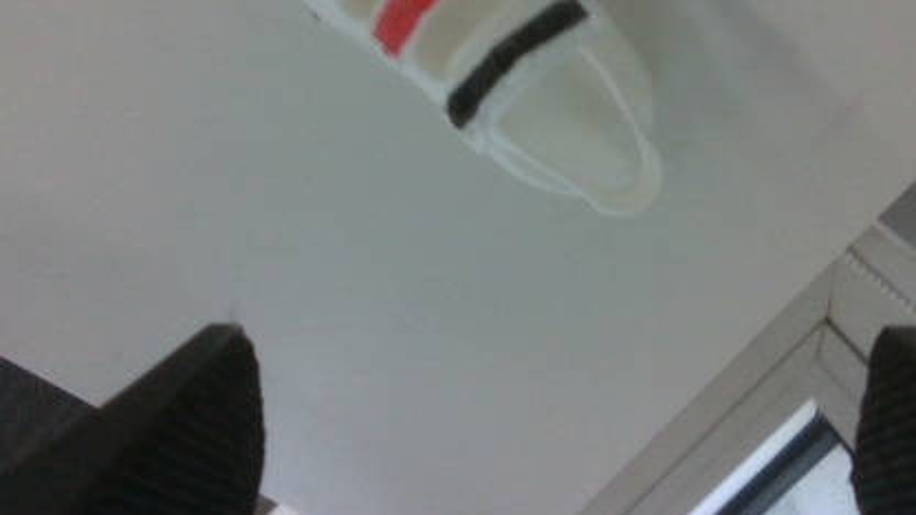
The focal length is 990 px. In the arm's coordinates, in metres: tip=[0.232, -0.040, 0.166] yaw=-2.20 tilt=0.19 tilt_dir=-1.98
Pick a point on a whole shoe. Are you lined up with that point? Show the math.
Whole shoe: at (448, 14)
Going straight down, the gripper lands at: (447, 116)
Gap right in the picture ≈ 0.001 m
Gap up in the picture ≈ 0.023 m
Picture right, in the arm's axes = (cos(yaw), sin(yaw)) = (cos(-2.20), sin(-2.20)) = (-0.589, -0.808)
Picture up, in the arm's axes = (-sin(yaw), cos(yaw)) = (0.808, -0.589)
Move = gap right × picture right + gap up × picture up = 0.001 × (-0.589, -0.808) + 0.023 × (0.808, -0.589) = (0.018, -0.014) m
Target = tip + move = (0.232, -0.040) + (0.018, -0.014) = (0.250, -0.054) m
Length of the move = √(0.018² + (-0.014)²) = 0.023 m
Lined up (within 0.02 m)? 0.023 ≥ 0.02, so no
